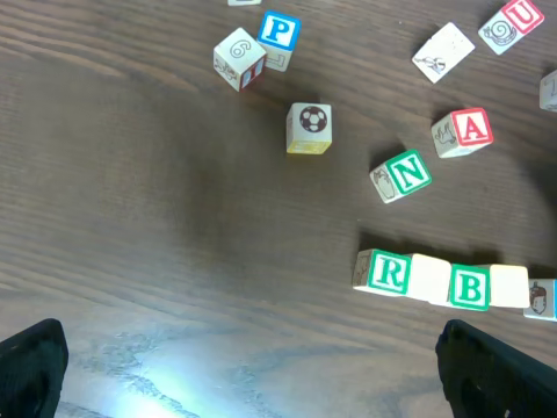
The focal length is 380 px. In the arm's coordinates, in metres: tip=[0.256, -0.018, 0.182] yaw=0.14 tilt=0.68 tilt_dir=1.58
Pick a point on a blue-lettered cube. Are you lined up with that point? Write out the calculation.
Blue-lettered cube: pixel (281, 27)
Where the gripper would land if it went straight down: (219, 308)
Offset right in the picture: about 0.042 m
Offset up in the picture: about 0.216 m
Picture right, in the arm's axes = (cos(yaw), sin(yaw)) = (cos(0.14), sin(0.14)) = (0.990, 0.140)
Picture up, in the arm's axes = (-sin(yaw), cos(yaw)) = (-0.140, 0.990)
Move = offset right * picture right + offset up * picture up = 0.042 * (0.990, 0.140) + 0.216 * (-0.140, 0.990) = (0.011, 0.220) m
Target = tip + move = (0.256, -0.018) + (0.011, 0.220) = (0.267, 0.202) m
Length of the move = sqrt(0.011^2 + 0.220^2) = 0.220 m
Lined up (within 0.02 m)? 0.220 >= 0.02, so no
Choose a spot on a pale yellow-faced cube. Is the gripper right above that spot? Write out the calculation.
Pale yellow-faced cube: pixel (309, 115)
Where the gripper would land if it went straight down: (219, 308)
Offset right in the picture: about 0.062 m
Offset up in the picture: about 0.143 m
Picture right, in the arm's axes = (cos(yaw), sin(yaw)) = (cos(0.14), sin(0.14)) = (0.990, 0.140)
Picture up, in the arm's axes = (-sin(yaw), cos(yaw)) = (-0.140, 0.990)
Move = offset right * picture right + offset up * picture up = 0.062 * (0.990, 0.140) + 0.143 * (-0.140, 0.990) = (0.041, 0.150) m
Target = tip + move = (0.256, -0.018) + (0.041, 0.150) = (0.297, 0.132) m
Length of the move = sqrt(0.041^2 + 0.150^2) = 0.156 m
Lined up (within 0.02 m)? 0.156 >= 0.02, so no
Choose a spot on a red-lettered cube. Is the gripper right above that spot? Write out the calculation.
Red-lettered cube: pixel (461, 132)
Where the gripper would land if it went straight down: (219, 308)
Offset right in the picture: about 0.183 m
Offset up in the picture: about 0.135 m
Picture right, in the arm's axes = (cos(yaw), sin(yaw)) = (cos(0.14), sin(0.14)) = (0.990, 0.140)
Picture up, in the arm's axes = (-sin(yaw), cos(yaw)) = (-0.140, 0.990)
Move = offset right * picture right + offset up * picture up = 0.183 * (0.990, 0.140) + 0.135 * (-0.140, 0.990) = (0.162, 0.159) m
Target = tip + move = (0.256, -0.018) + (0.162, 0.159) = (0.418, 0.141) m
Length of the move = sqrt(0.162^2 + 0.159^2) = 0.227 m
Lined up (within 0.02 m)? 0.227 >= 0.02, so no
